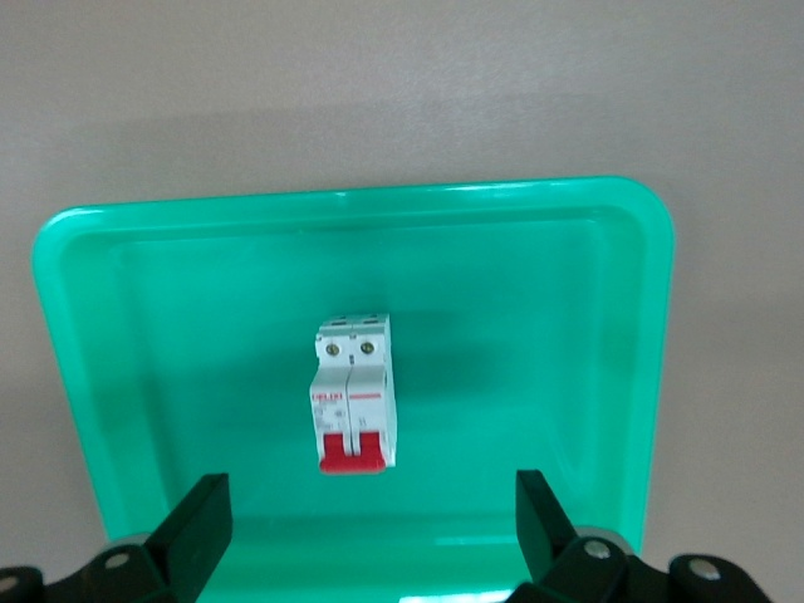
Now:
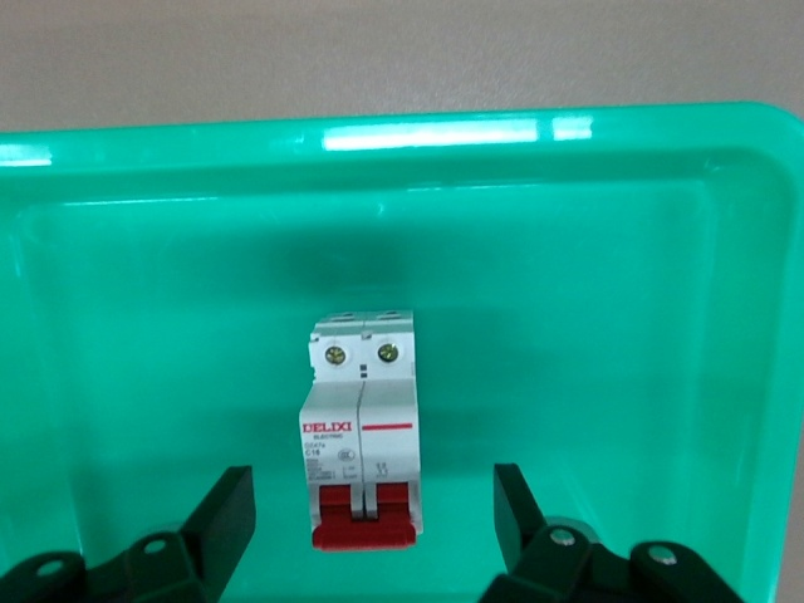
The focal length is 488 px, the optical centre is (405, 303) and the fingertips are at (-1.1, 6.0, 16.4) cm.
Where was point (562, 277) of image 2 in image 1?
[496, 288]
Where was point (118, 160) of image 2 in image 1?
[177, 220]
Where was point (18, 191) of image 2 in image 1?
[109, 237]
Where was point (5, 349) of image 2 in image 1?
[106, 339]
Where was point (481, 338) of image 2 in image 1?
[438, 330]
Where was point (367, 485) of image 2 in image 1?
[353, 433]
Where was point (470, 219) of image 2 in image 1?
[429, 249]
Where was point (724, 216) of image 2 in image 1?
[608, 245]
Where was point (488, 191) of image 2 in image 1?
[441, 230]
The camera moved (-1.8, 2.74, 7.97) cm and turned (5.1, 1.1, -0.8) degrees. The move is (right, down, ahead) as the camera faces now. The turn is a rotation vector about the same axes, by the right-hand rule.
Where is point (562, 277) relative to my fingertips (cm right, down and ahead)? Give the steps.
Match in image 1: (496, 288)
Lens distortion: small
Corrected for the turn = (496, 288) rotated by (-5.1, -1.1, 0.8) degrees = (486, 333)
Shift in x = 486 - 562 = -76 px
Pixels from centre = 486 - 405 = 81 px
Depth = (focal length * move right - pixels from centre * move ahead) / shift = (488 * (-1.8) - 81 * 7.97) / (-76) = (-878.4 - 645.57) / (-76) = -1523.97 / (-76) = 20.1 cm
Right of the camera = (x - centre x) * depth / focal length = (562 - 405) * 20.1 / 488 = 6.5 cm
Down from the camera = (y - centre y) * depth / focal length = (277 - 303) * 20.1 / 488 = -1.1 cm
Offset = (right, down, depth) - fingertips = (6.5, -1.1, 20.1) - (-1.1, 6.0, 16.4) = (7.6, -7.1, 3.7) cm
Would the fingertips close on that exact spot? no
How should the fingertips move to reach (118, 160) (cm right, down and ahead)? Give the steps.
Match in image 1: (177, 220)
Lens distortion: small
Corrected for the turn = (177, 220) rotated by (-5.1, -1.1, 0.8) degrees = (169, 260)
Shift in y = 260 - 160 = 100 px
Pixels from centre = 260 - 303 = -43 px
Depth = (focal length * move down - pixels from centre * move ahead) / shift = (488 * 2.74 - (-43) * 7.97) / 100 = (1337.12 - (-342.71)) / 100 = 1679.83 / 100 = 16.8 cm
Right of the camera = (x - centre x) * depth / focal length = (118 - 405) * 16.8 / 488 = -9.9 cm
Down from the camera = (y - centre y) * depth / focal length = (160 - 303) * 16.8 / 488 = -4.9 cm
Offset = (right, down, depth) - fingertips = (-9.9, -4.9, 16.8) - (-1.1, 6.0, 16.4) = (-8.8, -10.9, 0.4) cm
Would the fingertips close on that exact spot? no
